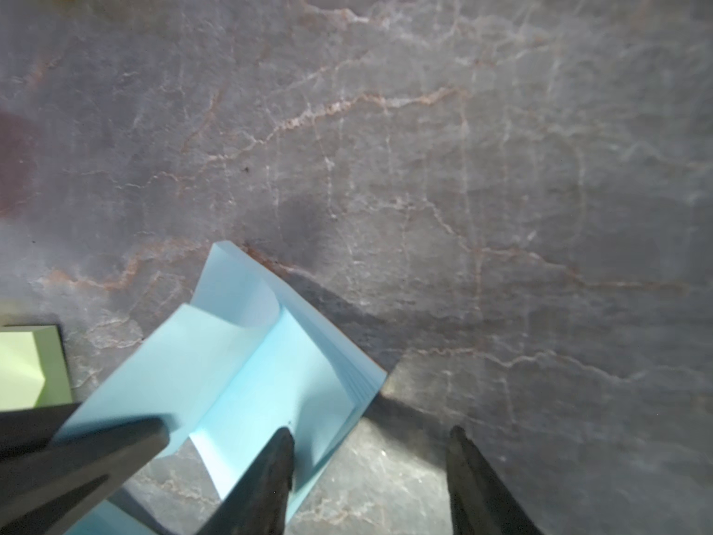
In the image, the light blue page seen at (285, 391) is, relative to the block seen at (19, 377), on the right.
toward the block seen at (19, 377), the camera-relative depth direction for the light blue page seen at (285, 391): farther
